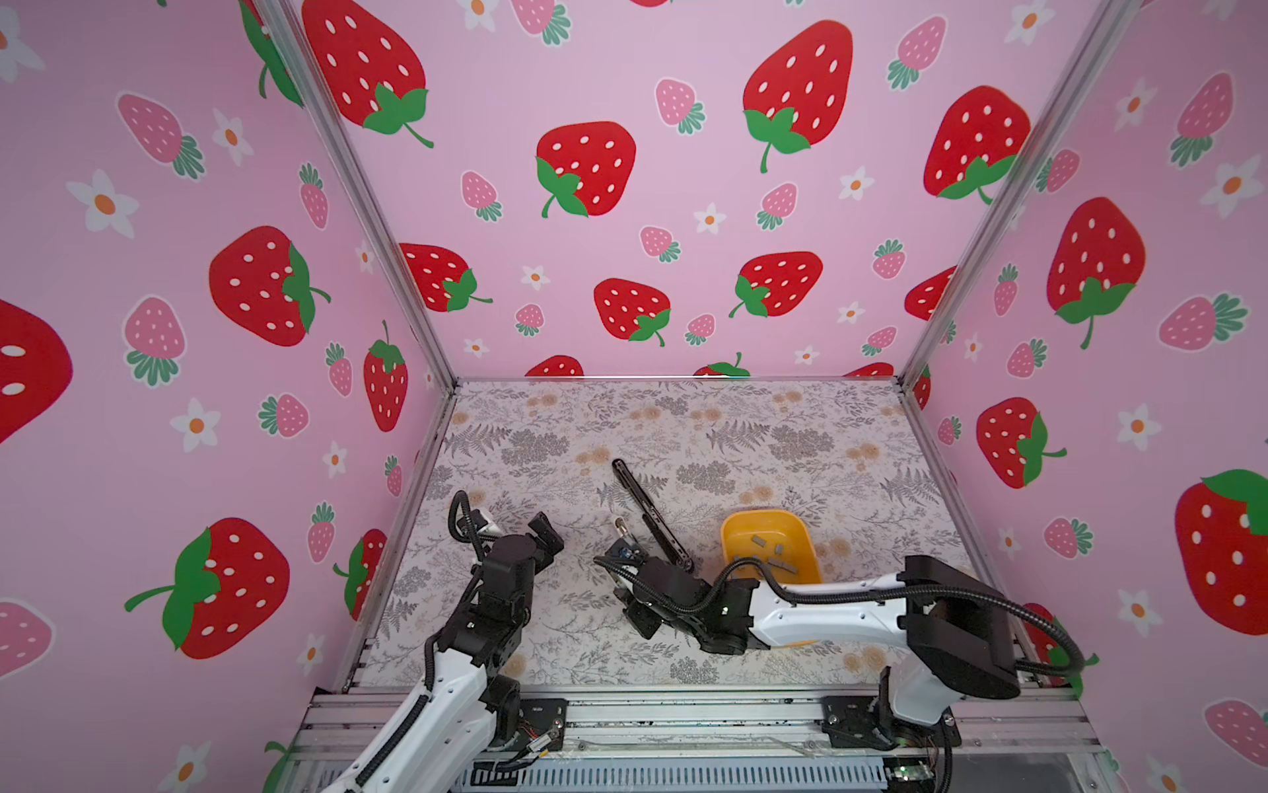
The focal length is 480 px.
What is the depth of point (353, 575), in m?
0.876
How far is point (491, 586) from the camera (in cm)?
62.3
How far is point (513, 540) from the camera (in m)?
0.656
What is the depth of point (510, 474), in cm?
106.2
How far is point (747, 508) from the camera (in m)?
1.005
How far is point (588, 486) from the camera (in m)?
1.041
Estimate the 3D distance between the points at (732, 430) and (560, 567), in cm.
49.7
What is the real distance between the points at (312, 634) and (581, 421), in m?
0.638
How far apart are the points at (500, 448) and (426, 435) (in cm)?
22.4
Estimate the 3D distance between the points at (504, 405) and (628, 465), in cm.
36.2
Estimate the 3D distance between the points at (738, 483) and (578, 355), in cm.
51.5
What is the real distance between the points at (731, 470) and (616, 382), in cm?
38.0
